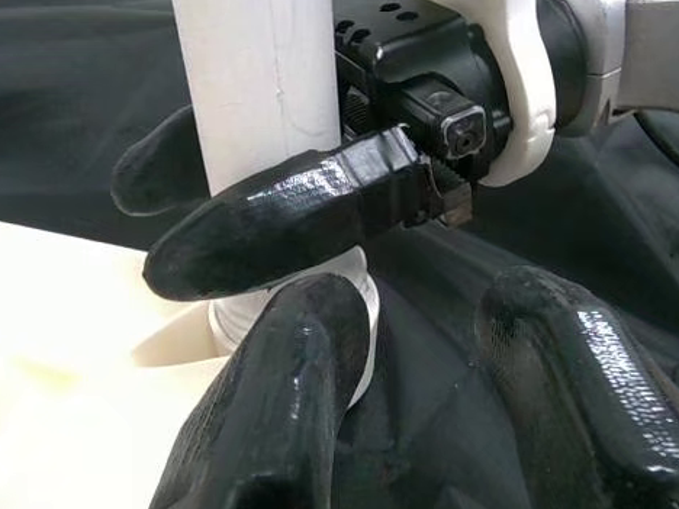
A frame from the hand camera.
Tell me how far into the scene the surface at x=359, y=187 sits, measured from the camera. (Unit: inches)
Around 4.9 inches.
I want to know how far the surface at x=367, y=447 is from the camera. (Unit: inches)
Around 7.9 inches.
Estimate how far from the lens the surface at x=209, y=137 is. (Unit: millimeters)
Around 134 millimeters.
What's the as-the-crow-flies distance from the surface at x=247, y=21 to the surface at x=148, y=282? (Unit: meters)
Around 0.058 meters.
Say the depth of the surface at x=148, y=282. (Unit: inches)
Around 5.1 inches.
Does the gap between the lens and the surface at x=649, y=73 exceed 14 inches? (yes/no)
No.
